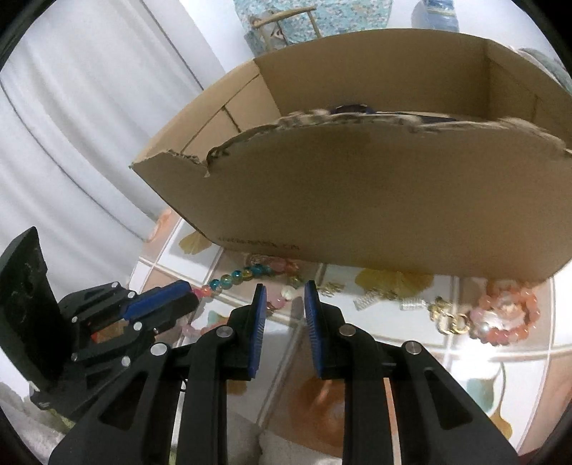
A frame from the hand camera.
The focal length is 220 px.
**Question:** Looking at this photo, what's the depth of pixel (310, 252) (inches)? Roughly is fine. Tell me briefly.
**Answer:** Approximately 6 in.

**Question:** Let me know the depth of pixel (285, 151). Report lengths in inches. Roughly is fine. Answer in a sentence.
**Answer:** The camera is 3 in from pixel (285, 151).

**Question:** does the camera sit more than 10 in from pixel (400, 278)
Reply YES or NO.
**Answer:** NO

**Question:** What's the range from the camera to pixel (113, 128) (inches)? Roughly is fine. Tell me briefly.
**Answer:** Roughly 32 in from the viewpoint.

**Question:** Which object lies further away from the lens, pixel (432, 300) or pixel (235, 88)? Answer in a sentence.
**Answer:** Pixel (235, 88), it's more distant.

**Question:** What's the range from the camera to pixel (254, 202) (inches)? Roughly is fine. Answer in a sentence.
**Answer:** It's roughly 4 in from the lens.

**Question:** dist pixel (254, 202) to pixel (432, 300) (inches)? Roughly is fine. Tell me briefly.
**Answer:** Close to 5 in.

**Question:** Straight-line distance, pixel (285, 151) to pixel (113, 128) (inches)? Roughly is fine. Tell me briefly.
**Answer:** 52 in or so.

